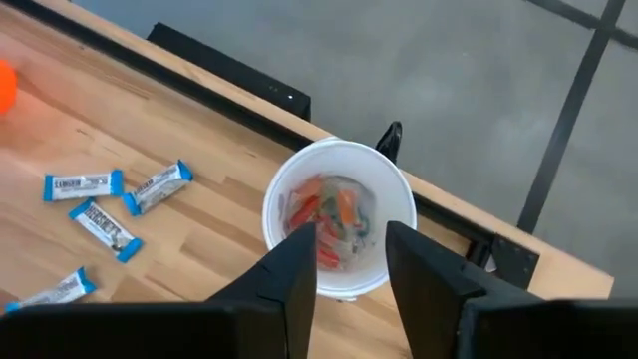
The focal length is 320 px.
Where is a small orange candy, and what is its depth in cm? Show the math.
Position in the image: (7, 74)
Edges: (8, 63), (8, 110)
Apparent size = 110 − 63 = 47 px
Real size ≈ 6.3 cm
Distance from the camera = focal length × real size ÷ apparent size = 320 × 6.3 ÷ 47 = 42.9 cm
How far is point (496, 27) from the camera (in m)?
1.459
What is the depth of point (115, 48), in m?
0.441
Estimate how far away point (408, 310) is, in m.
0.086
